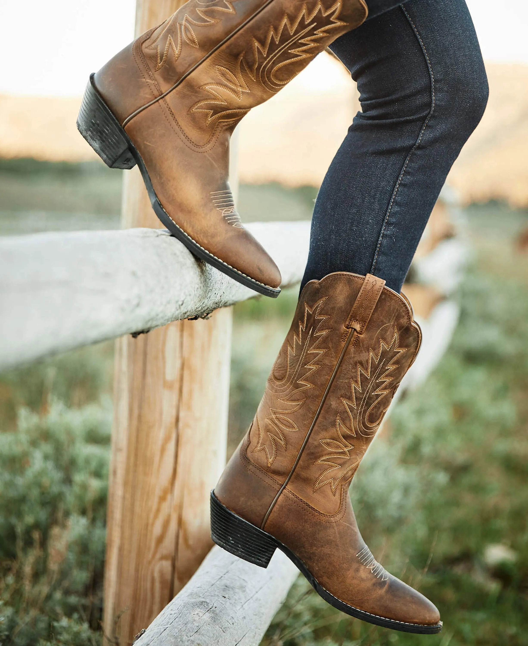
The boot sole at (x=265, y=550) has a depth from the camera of 86.3 cm.
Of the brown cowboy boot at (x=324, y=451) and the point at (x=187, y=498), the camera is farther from the point at (x=187, y=498).
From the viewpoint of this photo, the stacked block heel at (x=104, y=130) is 80.9 cm away.
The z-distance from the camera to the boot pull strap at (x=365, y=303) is 79.6 cm.
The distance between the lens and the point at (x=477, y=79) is 78.3 cm.
